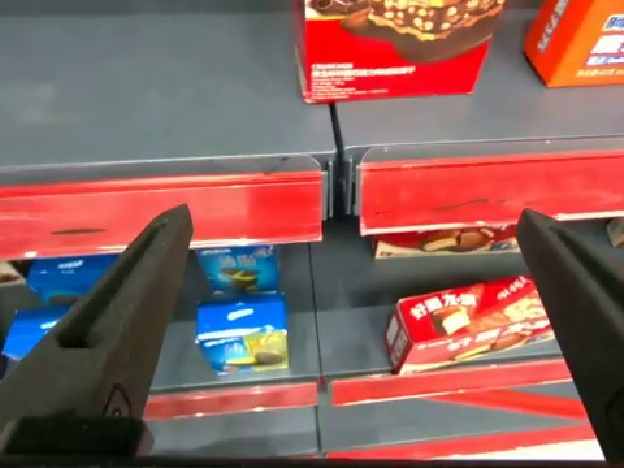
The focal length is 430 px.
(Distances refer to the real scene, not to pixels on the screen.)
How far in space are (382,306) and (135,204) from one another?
47.4 cm

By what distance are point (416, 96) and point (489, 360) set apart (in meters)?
0.458

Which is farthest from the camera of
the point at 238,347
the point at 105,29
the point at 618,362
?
the point at 238,347

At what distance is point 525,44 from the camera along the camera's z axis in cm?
26.2

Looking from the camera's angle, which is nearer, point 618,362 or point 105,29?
point 618,362

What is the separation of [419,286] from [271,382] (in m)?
0.262

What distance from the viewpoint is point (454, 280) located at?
649 millimetres

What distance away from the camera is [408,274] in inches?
25.88

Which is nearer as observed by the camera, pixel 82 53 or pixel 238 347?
pixel 82 53

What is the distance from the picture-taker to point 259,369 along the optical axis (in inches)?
22.67

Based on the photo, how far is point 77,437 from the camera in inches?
2.38

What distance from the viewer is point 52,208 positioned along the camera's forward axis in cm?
21.8

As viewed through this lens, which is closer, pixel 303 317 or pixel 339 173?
pixel 339 173

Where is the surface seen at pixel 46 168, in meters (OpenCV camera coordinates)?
(-0.136, -0.034, 0.219)

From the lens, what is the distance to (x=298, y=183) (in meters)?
0.221

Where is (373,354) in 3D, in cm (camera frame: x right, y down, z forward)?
(8.8, 17.1, 59.5)

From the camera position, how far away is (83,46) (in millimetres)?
275

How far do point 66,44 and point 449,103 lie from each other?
0.806 feet

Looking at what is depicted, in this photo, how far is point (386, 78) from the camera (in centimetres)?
23.4

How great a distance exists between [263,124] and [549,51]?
6.88 inches

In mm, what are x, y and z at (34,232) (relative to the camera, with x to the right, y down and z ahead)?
(-146, -1, 225)

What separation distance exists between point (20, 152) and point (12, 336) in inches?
15.38

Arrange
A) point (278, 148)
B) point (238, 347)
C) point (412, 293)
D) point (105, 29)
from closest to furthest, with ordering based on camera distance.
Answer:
point (278, 148) < point (105, 29) < point (238, 347) < point (412, 293)
